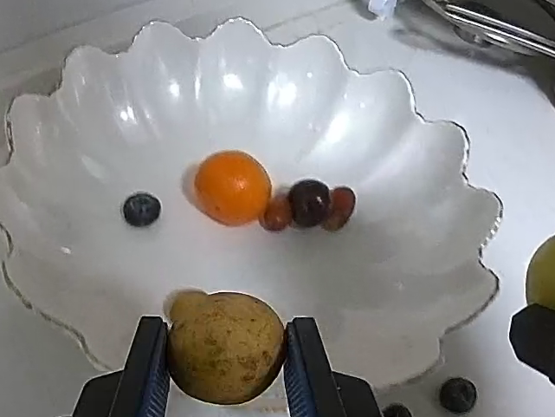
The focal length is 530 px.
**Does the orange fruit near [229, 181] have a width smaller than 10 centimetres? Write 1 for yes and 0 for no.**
1

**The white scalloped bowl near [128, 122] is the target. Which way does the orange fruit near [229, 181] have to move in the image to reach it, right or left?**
left

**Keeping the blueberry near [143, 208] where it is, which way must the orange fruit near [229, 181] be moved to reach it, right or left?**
left

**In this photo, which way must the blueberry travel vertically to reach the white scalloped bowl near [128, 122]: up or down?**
up

